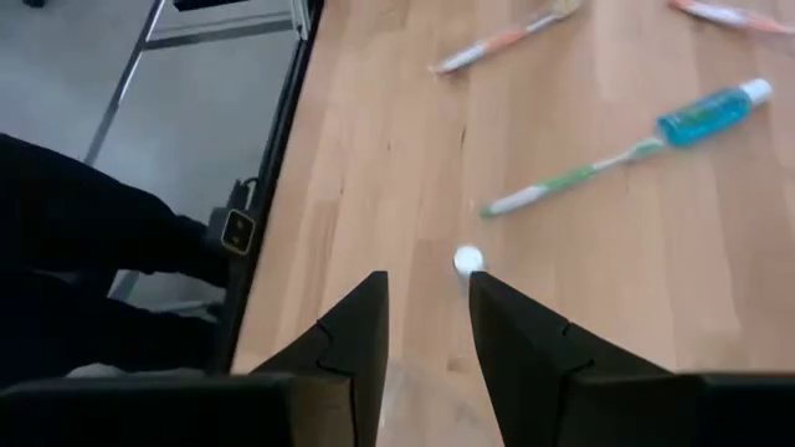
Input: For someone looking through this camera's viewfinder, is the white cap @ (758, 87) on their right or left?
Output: Right
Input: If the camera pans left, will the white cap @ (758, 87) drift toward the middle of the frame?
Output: No
